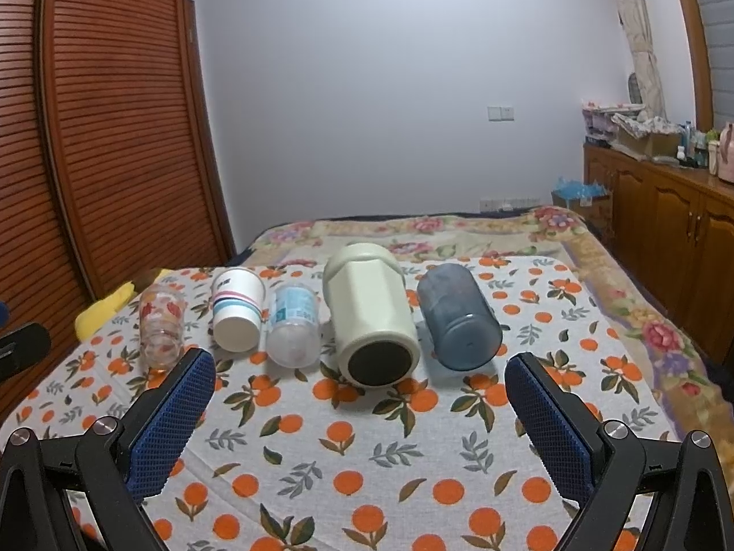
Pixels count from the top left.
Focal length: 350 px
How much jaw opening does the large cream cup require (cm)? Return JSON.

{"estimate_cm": 7.0}

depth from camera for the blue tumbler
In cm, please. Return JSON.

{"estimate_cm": 29.0}

